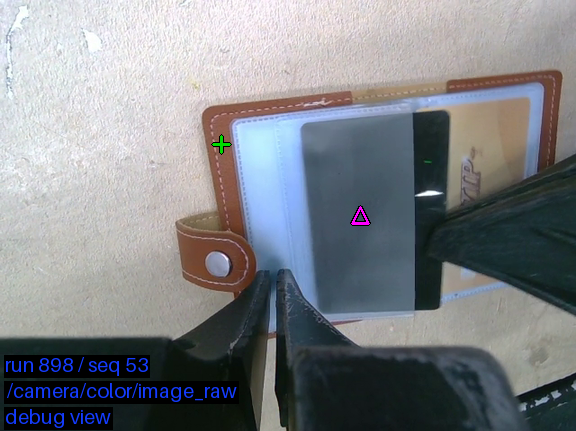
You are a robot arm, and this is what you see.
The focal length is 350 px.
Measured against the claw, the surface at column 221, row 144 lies left.
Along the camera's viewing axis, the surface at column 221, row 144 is thirteen centimetres out.
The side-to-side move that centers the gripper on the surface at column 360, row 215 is four centimetres right.
